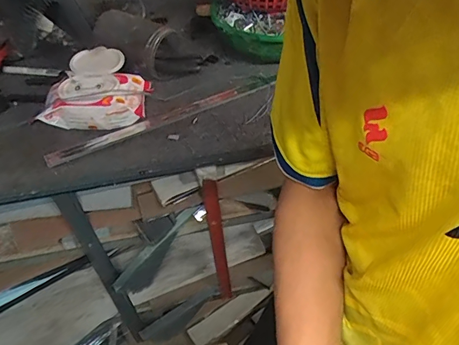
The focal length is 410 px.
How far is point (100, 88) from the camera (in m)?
0.674
